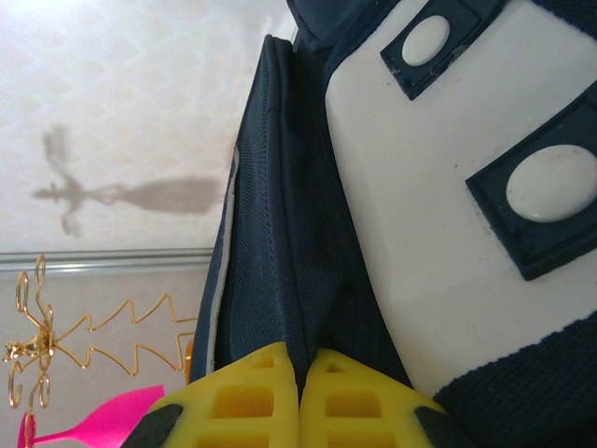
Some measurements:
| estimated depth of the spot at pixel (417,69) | 9.5 cm |
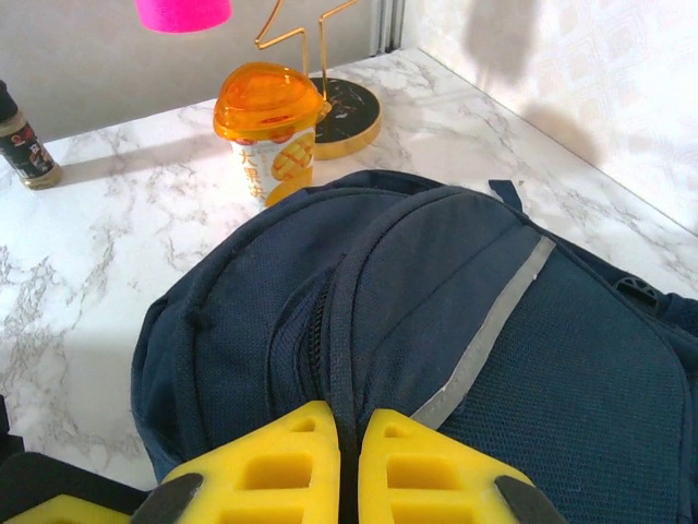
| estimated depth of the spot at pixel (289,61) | 66.2 cm |
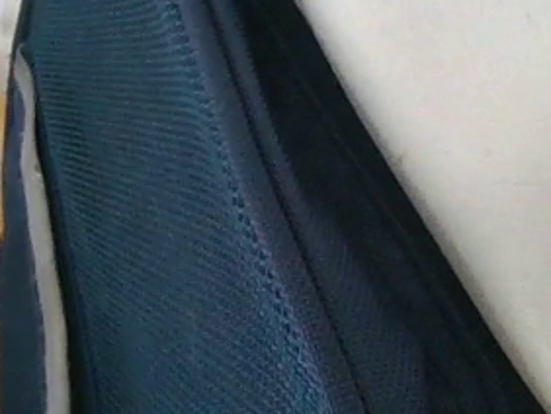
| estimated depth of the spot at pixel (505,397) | 10.8 cm |
